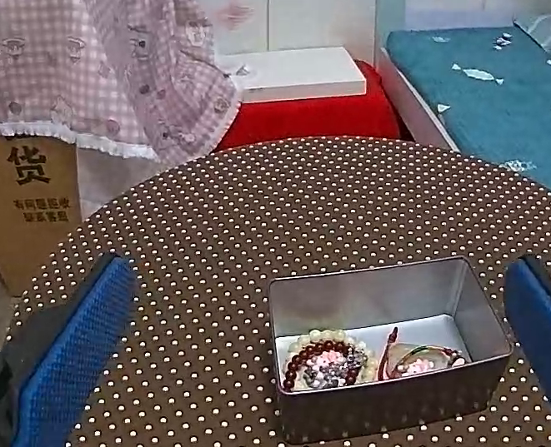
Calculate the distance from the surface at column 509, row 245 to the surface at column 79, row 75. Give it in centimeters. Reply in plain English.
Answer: roughly 83.0 centimetres
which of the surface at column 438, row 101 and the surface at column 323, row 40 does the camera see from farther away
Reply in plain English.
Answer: The surface at column 323, row 40 lies farther out.
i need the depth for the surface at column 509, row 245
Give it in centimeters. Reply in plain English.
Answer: Somewhere near 44.9 centimetres.
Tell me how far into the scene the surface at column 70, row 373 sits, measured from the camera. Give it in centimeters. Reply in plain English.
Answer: It's 9.2 centimetres away.
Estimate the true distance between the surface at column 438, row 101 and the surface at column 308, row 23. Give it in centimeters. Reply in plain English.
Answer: Somewhere around 61.4 centimetres.
